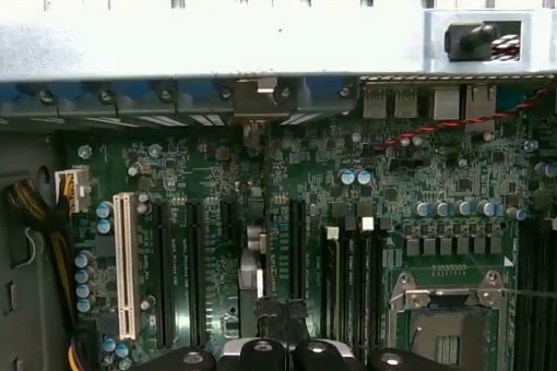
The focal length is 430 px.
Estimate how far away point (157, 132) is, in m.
0.255
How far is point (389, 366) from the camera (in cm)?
9.8
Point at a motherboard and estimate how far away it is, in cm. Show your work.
Position in the image: (379, 216)
Edge pixels: (73, 235), (519, 235)
Span in pixels = 519 - 73 = 446 px
Physical span: about 27.4 cm
Depth = focal length * physical span / span in pixels = 430 * 27.4 / 446 = 26.4 cm
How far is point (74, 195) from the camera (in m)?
0.232
